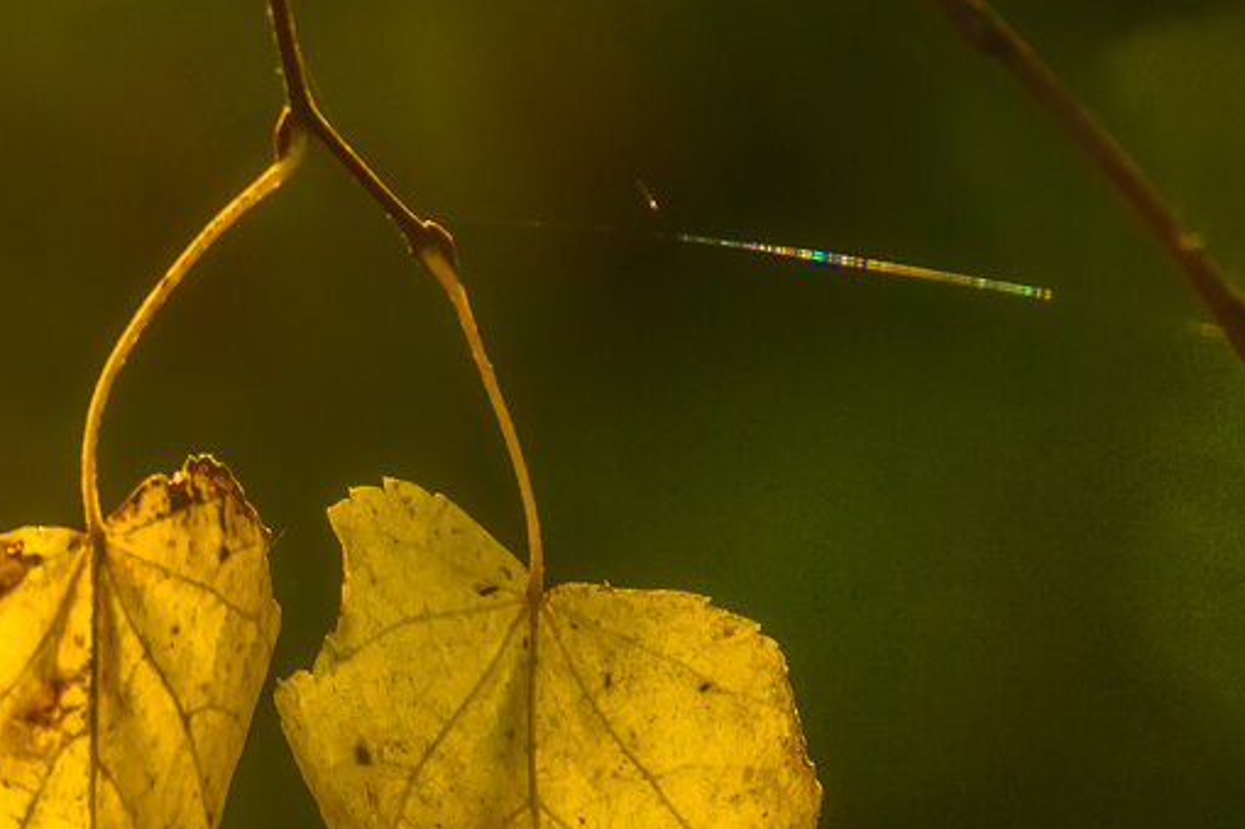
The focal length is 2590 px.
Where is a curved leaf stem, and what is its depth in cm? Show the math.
Position in the image: (157, 304)
Opposite edges: (89, 529), (284, 133)
Size in pixels = √((284 - 89)² + (529 - 133)²) = 441 px
Real size ≈ 3.3 cm
Distance from the camera = focal length · real size / size in pixels = 2590 · 3.3 / 441 = 19.4 cm
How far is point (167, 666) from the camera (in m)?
0.196
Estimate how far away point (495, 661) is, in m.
0.203
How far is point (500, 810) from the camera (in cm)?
20.0
